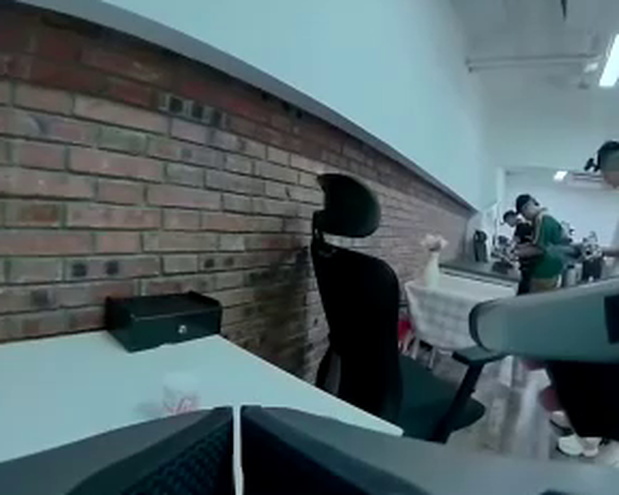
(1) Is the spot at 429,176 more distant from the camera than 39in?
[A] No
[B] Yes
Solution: B
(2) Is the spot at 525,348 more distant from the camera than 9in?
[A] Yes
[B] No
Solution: B
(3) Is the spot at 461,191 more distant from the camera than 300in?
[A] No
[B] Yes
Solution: A
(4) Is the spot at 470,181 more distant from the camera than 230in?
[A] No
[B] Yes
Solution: A
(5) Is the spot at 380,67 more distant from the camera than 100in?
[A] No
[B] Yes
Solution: A
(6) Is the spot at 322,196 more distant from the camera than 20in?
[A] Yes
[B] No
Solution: A
